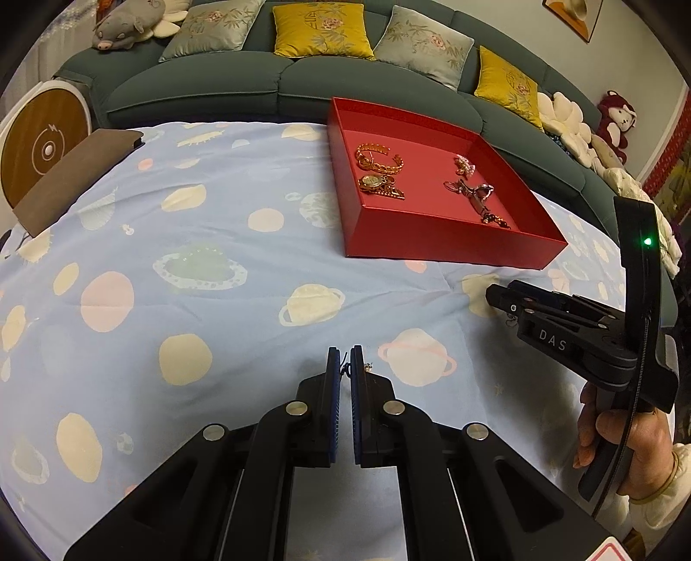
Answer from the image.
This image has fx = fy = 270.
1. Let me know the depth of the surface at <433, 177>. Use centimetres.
Depth: 30.2 cm.
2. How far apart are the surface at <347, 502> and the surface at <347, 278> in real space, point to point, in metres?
Roughly 0.146 m in a straight line.
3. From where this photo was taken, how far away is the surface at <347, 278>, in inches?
Roughly 7.5 in.
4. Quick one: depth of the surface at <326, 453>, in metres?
Estimated at 0.061 m.
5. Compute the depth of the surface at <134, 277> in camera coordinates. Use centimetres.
The surface at <134, 277> sits about 15.0 cm away.
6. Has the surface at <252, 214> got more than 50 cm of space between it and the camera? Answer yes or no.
no
